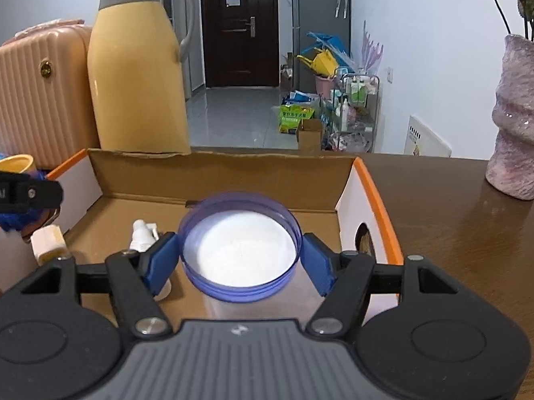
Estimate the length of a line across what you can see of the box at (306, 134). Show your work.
Real size ≈ 17.9 cm
Edge pixels: (296, 133), (321, 136)
Size in pixels = √((321 - 296)² + (136 - 133)²) = 25 px
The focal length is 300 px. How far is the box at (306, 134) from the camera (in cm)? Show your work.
Depth = focal length × real size / size in pixels = 300 × 17.9 / 25 = 214.8 cm
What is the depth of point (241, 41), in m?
4.277
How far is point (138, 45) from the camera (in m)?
0.347
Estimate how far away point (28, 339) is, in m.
0.042
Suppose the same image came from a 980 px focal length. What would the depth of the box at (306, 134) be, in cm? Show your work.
Depth = focal length × real size / size in pixels = 980 × 17.9 / 25 = 701.7 cm
